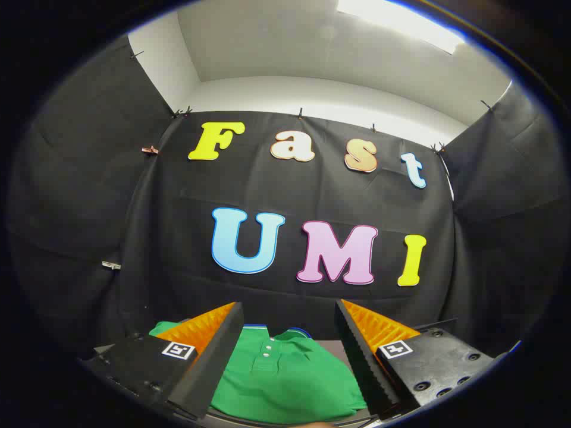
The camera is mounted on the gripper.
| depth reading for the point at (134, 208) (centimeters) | 83.7 |
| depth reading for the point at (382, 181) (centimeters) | 99.6 |
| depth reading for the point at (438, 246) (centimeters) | 87.0 |
